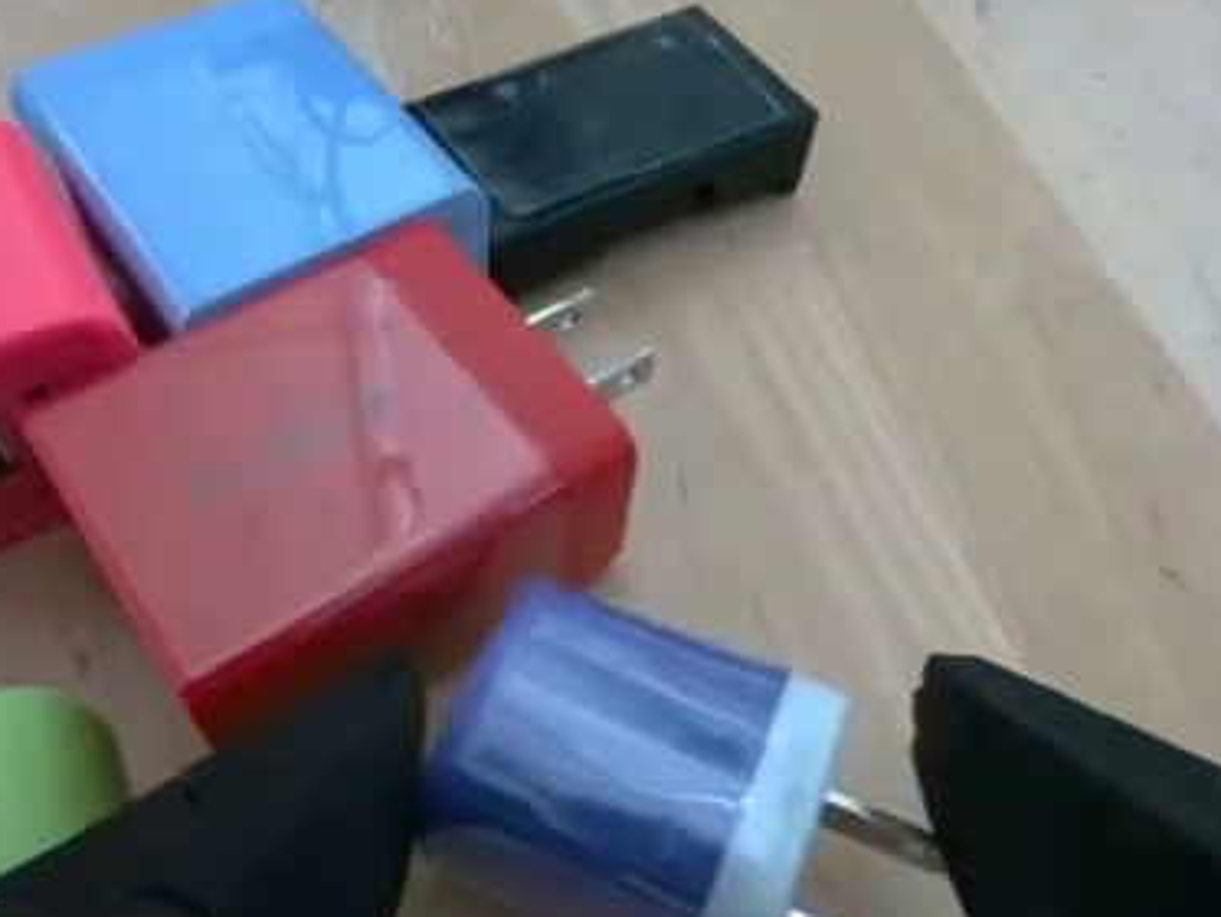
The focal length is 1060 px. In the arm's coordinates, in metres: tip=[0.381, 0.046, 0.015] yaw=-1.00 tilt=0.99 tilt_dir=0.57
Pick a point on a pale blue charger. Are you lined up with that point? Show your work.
Pale blue charger: at (247, 152)
Going straight down, the gripper lands at: (663, 689)
Gap right in the image: about -0.052 m
Gap up in the image: about 0.071 m
Image right, in the arm's axes = (cos(yaw), sin(yaw)) = (cos(-1.00), sin(-1.00)) = (0.540, -0.841)
Image up, in the arm's axes = (-sin(yaw), cos(yaw)) = (0.841, 0.540)
Move = gap right * image right + gap up * image up = -0.052 * (0.540, -0.841) + 0.071 * (0.841, 0.540) = (0.032, 0.082) m
Goal = tip + move = (0.381, 0.046) + (0.032, 0.082) = (0.413, 0.128) m
Length of the move = sqrt(0.032^2 + 0.082^2) = 0.088 m
Lined up (within 0.02 m)? 0.088 >= 0.02, so no
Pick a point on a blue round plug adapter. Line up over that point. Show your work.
Blue round plug adapter: at (626, 781)
Going straight down, the gripper lands at: (663, 689)
Gap right in the image: about -0.005 m
Gap up in the image: about -0.015 m
Image right, in the arm's axes = (cos(yaw), sin(yaw)) = (cos(-1.00), sin(-1.00)) = (0.540, -0.841)
Image up, in the arm's axes = (-sin(yaw), cos(yaw)) = (0.841, 0.540)
Move = gap right * image right + gap up * image up = -0.005 * (0.540, -0.841) + (-0.015) * (0.841, 0.540) = (-0.015, -0.004) m
Goal = tip + move = (0.381, 0.046) + (-0.015, -0.004) = (0.366, 0.042) m
Length of the move = sqrt((-0.015)^2 + (-0.004)^2) = 0.016 m
Already lined up (within 0.02 m)? 0.016 < 0.02, so yes
